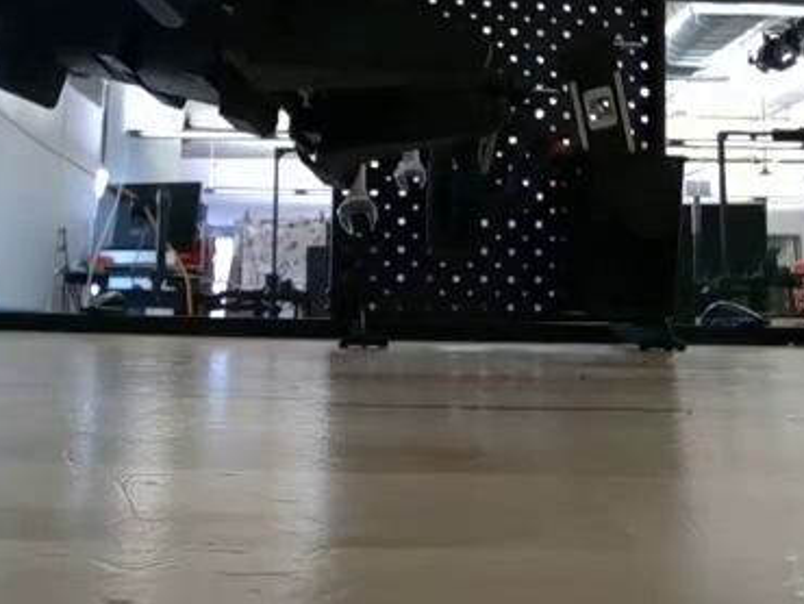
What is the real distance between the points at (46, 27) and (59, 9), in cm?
1.2
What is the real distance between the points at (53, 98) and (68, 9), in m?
0.060
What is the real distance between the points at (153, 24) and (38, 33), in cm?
11.4
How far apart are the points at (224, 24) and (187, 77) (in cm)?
2.3
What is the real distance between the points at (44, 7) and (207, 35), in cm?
8.1
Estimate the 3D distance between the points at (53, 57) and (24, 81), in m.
0.019
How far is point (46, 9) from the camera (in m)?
0.284
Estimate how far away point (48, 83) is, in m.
0.322
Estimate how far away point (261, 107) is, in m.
0.289
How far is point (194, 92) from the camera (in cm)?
27.5
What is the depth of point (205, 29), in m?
0.254
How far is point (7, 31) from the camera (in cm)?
30.0
